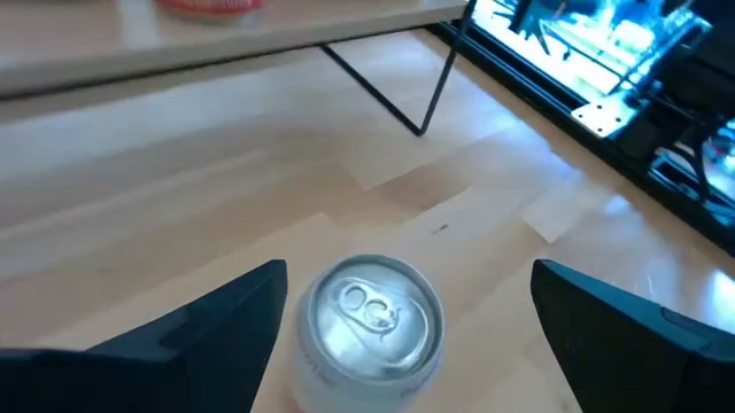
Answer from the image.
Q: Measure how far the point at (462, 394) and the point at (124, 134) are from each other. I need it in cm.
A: 35.2
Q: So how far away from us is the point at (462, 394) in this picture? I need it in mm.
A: 253
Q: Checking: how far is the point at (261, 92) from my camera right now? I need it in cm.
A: 40.9
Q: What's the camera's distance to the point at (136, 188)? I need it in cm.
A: 29.9
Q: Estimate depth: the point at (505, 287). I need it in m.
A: 0.317
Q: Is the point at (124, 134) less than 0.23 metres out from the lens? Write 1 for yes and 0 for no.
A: 0
